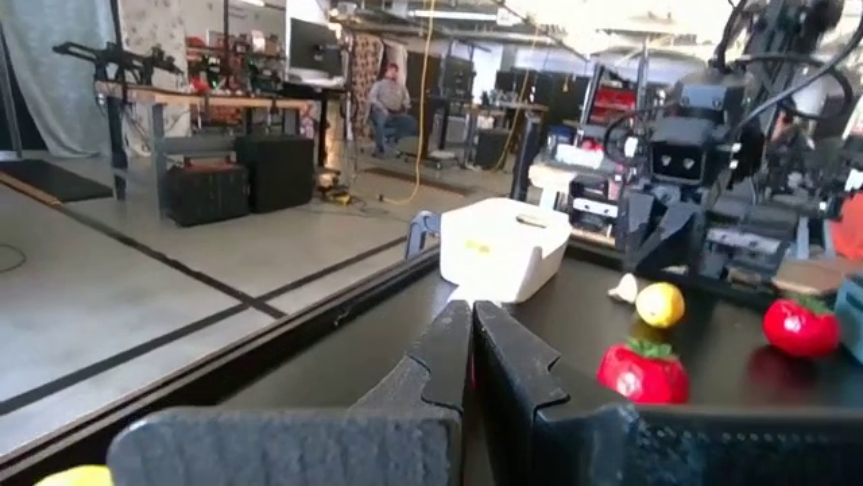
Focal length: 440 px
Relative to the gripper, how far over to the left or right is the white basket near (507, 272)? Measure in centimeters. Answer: 7.9 centimetres right
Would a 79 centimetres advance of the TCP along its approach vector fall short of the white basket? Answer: nope
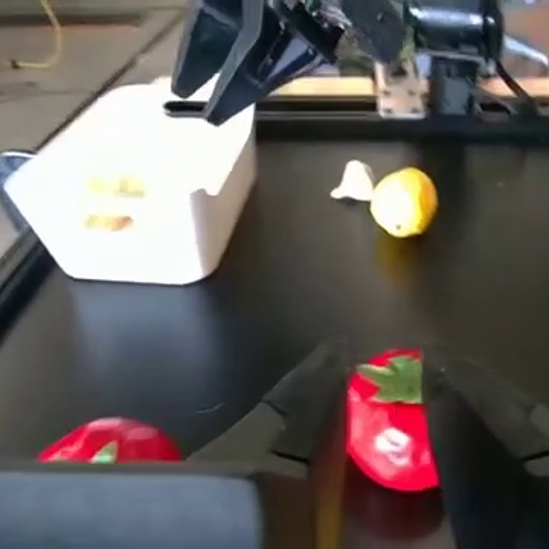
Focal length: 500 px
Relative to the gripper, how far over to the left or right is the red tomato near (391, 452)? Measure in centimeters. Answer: 1.1 centimetres right
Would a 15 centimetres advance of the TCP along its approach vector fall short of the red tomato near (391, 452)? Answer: nope
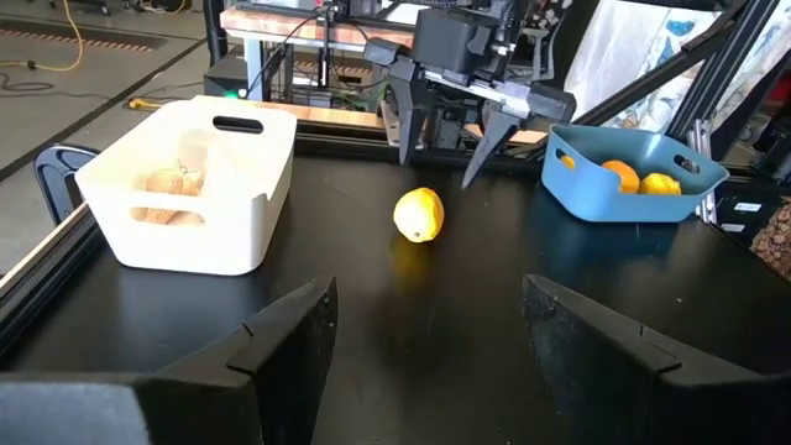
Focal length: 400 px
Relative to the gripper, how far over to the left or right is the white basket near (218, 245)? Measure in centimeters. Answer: 15.8 centimetres left
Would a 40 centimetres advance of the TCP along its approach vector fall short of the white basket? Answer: nope
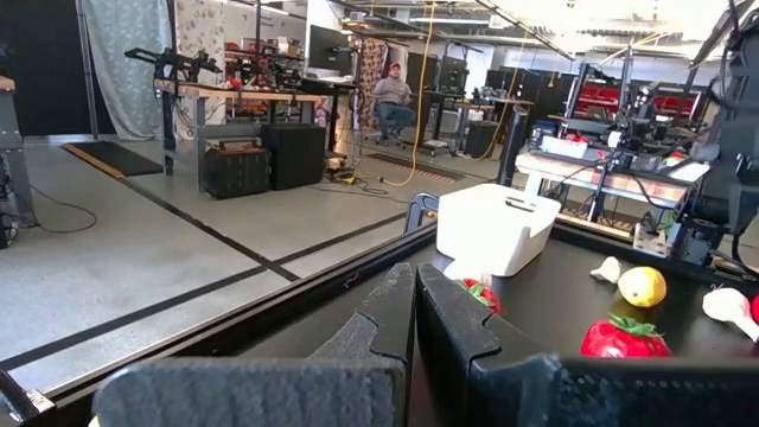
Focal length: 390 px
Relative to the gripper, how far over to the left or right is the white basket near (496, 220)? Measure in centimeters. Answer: 14.4 centimetres right
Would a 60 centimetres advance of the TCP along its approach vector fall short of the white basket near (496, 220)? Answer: nope
